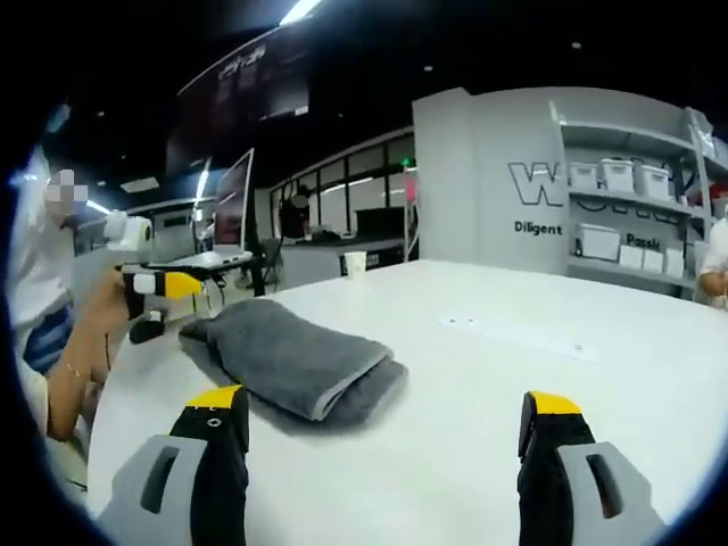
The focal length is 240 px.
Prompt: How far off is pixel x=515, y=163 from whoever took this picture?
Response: 199.9 centimetres

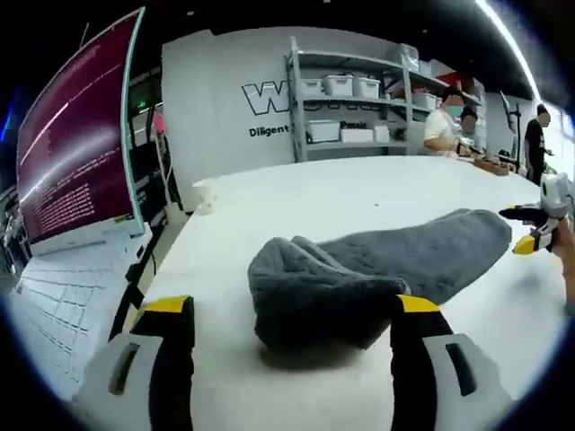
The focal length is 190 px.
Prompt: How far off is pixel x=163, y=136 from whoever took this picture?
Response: 179.7 centimetres

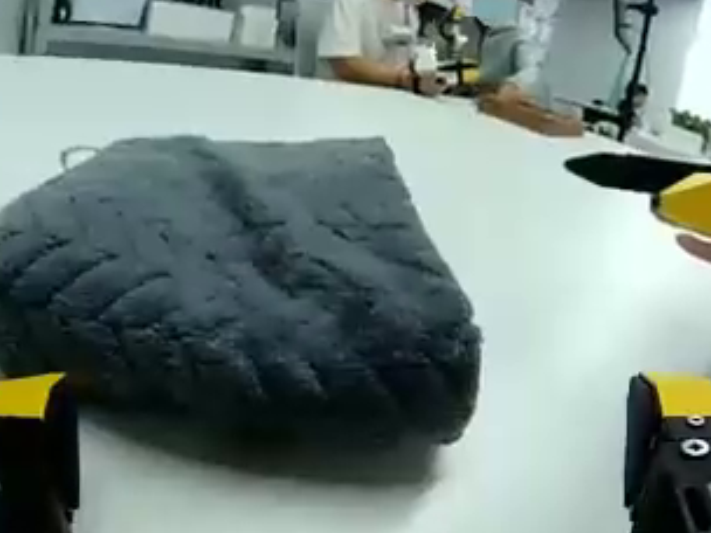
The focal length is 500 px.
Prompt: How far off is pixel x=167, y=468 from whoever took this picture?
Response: 14.6 centimetres

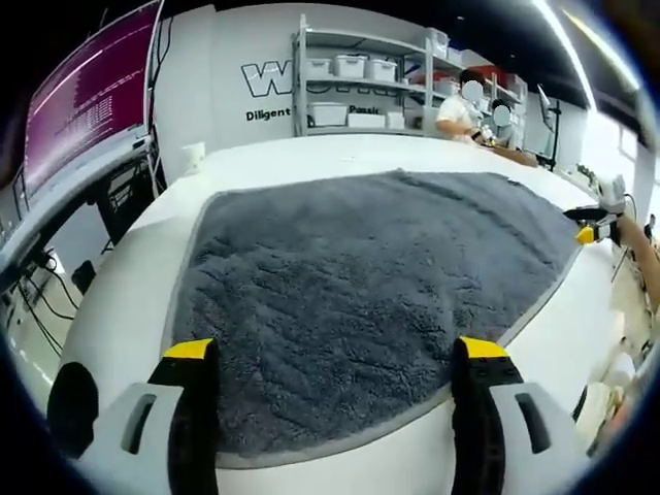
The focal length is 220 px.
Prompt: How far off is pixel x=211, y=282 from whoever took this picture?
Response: 15.5 centimetres

